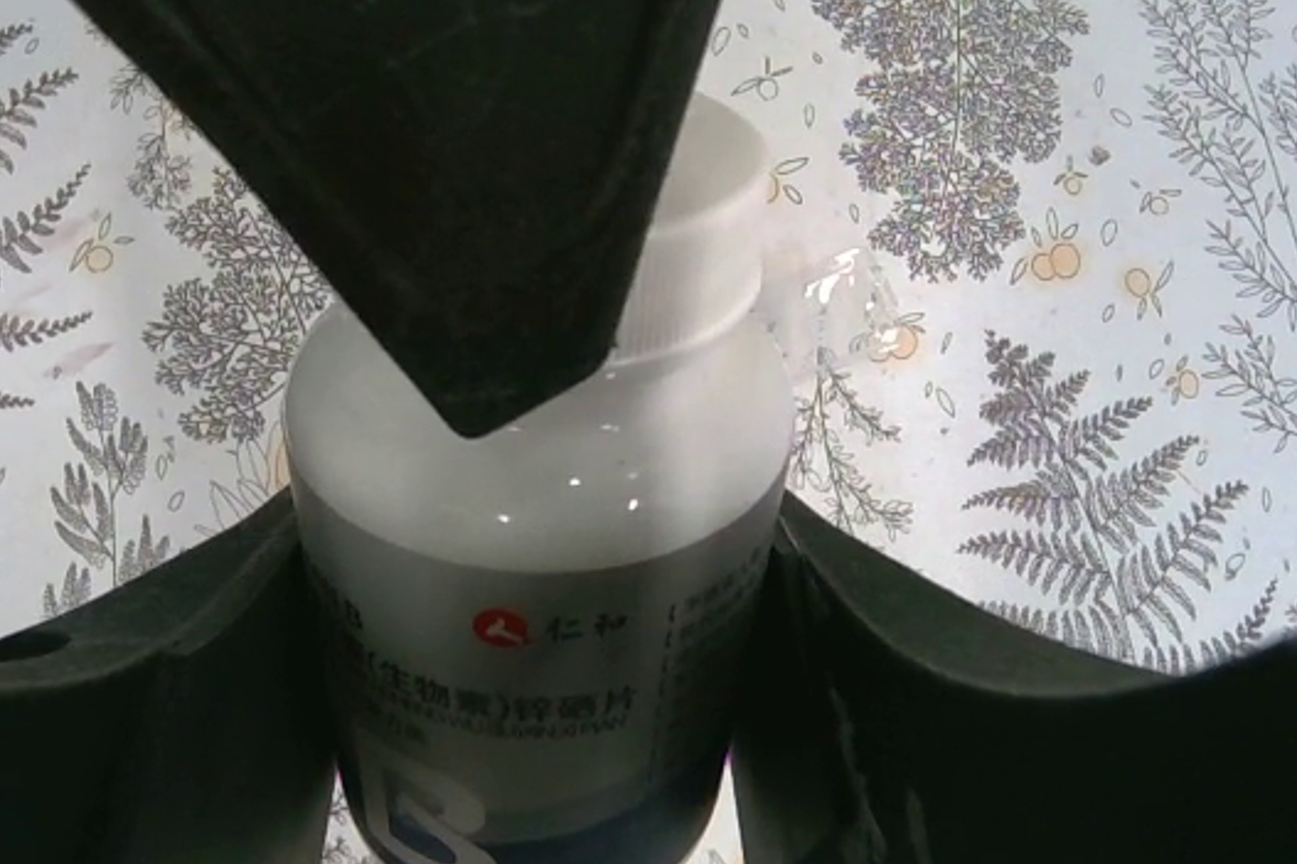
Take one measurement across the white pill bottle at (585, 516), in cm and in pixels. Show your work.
Real span ≈ 4.6 cm
Opposite edges: (303, 550), (780, 493)
Span in the image = sqrt((780 - 303)^2 + (550 - 493)^2) = 480 px
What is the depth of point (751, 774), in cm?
11.4
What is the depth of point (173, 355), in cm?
26.7
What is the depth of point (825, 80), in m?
0.297
